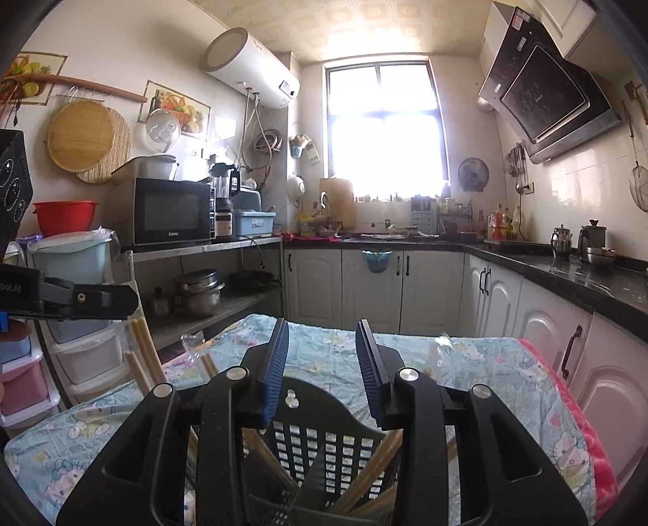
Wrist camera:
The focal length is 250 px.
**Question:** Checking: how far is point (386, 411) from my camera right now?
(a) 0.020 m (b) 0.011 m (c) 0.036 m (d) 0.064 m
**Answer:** (d) 0.064 m

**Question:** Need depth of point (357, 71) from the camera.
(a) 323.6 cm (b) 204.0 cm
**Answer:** (b) 204.0 cm

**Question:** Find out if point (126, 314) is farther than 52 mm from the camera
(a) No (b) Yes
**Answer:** (b) Yes

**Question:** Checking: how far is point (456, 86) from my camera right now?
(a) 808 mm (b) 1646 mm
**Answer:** (b) 1646 mm

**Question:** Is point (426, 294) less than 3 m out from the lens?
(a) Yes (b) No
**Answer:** (a) Yes

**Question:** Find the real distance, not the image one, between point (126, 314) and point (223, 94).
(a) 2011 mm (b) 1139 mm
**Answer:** (a) 2011 mm

